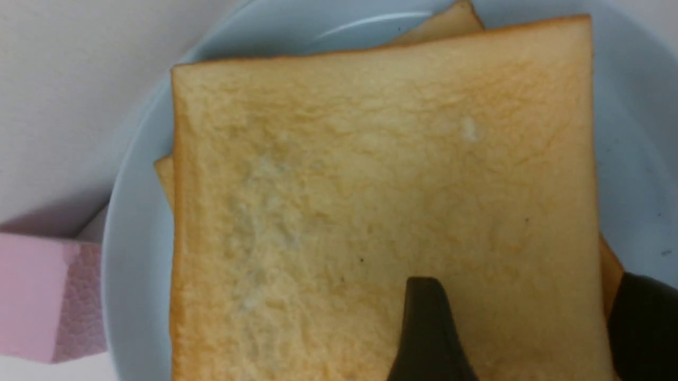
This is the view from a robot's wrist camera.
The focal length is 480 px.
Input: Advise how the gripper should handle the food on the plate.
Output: Gently, without squashing it
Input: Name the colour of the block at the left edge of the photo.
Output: Pale pink
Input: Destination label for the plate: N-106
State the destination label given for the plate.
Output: The plate's destination label is N-106.
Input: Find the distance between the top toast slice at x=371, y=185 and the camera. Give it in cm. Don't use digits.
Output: Thirteen centimetres.
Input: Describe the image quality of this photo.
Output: The photo is somewhat soft and grainy, with fairly dim lighting.
